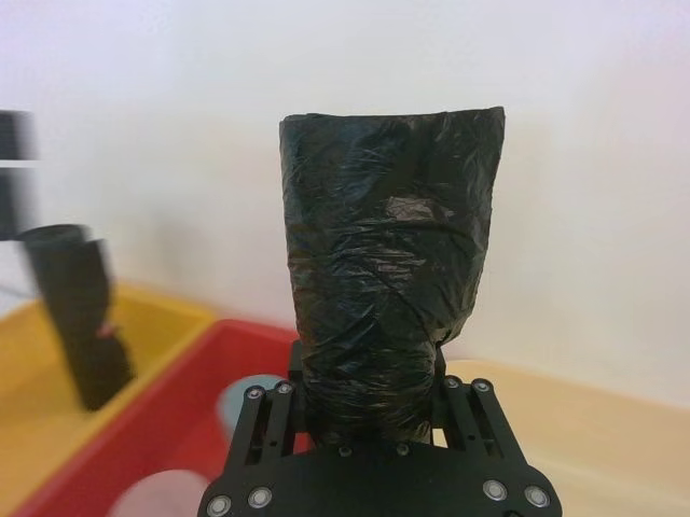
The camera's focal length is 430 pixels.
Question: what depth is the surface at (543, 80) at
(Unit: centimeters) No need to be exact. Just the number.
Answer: 25

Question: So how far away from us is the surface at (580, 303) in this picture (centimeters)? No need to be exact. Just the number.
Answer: 30

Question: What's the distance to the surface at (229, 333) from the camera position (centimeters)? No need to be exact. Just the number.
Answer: 38

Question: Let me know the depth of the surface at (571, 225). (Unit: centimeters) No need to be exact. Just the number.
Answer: 28

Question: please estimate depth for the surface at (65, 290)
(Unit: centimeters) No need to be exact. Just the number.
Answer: 31

